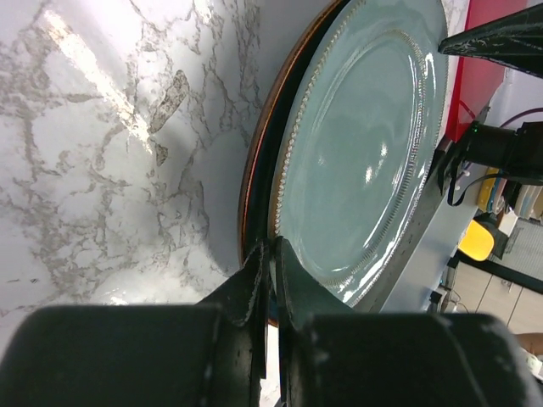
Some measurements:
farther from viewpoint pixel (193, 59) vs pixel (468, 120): Pixel (468, 120)
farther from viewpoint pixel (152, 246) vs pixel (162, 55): Pixel (152, 246)
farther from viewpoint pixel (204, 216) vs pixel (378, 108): Pixel (378, 108)
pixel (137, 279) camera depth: 149 mm
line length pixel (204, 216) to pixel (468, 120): 488 mm
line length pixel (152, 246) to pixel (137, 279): 16 mm
